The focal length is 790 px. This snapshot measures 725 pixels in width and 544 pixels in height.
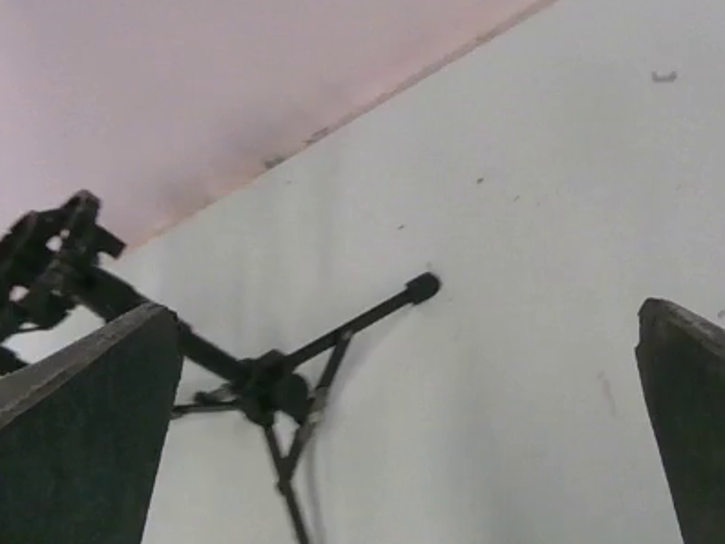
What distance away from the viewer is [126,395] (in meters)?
0.126

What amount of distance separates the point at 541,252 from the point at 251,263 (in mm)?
246

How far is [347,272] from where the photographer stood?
0.541 metres

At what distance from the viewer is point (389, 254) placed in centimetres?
52.5

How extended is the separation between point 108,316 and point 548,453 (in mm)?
232

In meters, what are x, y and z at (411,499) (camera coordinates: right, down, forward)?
(0.027, 0.119, 0.420)

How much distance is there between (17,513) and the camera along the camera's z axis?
0.093 meters

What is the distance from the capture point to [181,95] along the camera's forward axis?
0.650m

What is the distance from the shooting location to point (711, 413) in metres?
0.113

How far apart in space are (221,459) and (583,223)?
0.273 meters

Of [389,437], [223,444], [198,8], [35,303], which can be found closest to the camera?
[35,303]

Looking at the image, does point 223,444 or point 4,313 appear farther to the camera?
point 223,444

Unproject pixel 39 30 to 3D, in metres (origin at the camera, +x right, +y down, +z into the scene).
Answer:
(-0.244, -0.183, 0.598)

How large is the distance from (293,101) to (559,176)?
10.81 inches

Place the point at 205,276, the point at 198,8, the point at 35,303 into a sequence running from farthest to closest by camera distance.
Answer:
the point at 205,276 > the point at 198,8 > the point at 35,303

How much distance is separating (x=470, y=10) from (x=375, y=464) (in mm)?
361

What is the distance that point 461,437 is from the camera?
1.380 feet

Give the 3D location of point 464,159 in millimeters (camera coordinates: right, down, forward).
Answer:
(70, -77, 529)

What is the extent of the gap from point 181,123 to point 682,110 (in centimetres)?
41.1

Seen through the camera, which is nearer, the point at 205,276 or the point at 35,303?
the point at 35,303

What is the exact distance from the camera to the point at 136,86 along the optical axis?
641 mm

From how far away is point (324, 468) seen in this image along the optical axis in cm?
46.5

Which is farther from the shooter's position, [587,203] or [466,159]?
[466,159]
